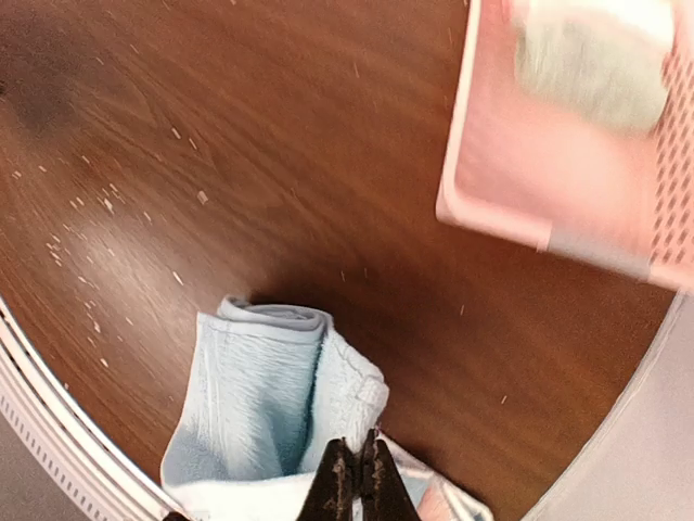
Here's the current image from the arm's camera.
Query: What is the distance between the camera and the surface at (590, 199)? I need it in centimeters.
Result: 25.7 cm
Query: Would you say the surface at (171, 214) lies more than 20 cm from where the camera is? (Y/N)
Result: Y
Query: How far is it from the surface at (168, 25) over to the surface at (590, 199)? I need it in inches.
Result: 16.7 in
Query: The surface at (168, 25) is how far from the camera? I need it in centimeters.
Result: 28.7 cm
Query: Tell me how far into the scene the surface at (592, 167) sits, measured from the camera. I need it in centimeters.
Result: 25.7 cm
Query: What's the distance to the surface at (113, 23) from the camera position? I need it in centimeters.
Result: 29.3 cm
